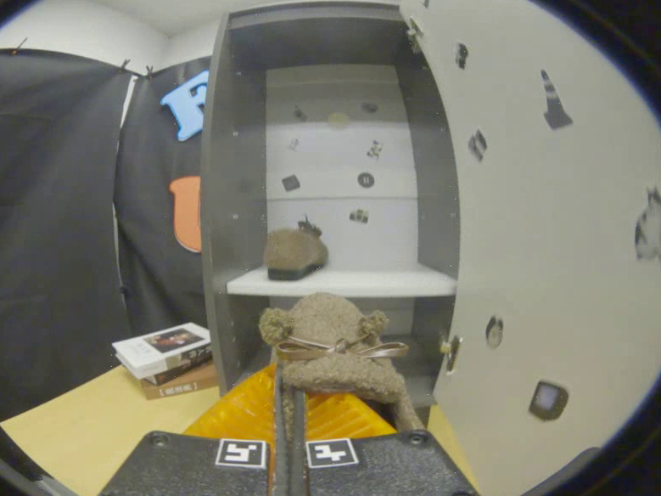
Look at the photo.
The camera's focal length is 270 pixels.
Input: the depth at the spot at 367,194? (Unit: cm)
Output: Looks like 61.2 centimeters.
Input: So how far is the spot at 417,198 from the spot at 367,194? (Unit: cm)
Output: It's about 11.8 centimeters.
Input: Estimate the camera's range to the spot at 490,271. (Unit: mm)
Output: The spot at 490,271 sits about 276 millimeters away.
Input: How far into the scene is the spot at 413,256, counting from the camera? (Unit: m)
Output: 0.620 meters from the camera.
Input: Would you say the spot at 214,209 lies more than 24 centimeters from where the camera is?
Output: yes
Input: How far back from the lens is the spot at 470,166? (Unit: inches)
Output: 12.1 inches from the camera.
